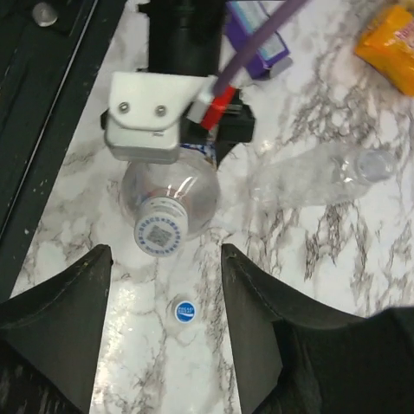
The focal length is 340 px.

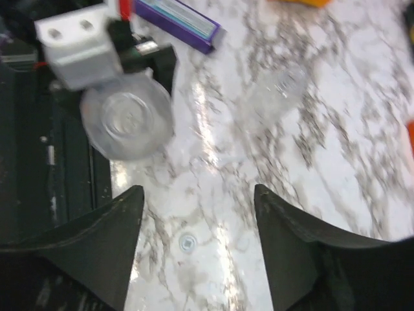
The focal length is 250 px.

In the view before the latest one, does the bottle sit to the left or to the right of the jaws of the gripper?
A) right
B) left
A)
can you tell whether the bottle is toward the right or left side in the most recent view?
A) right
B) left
B)
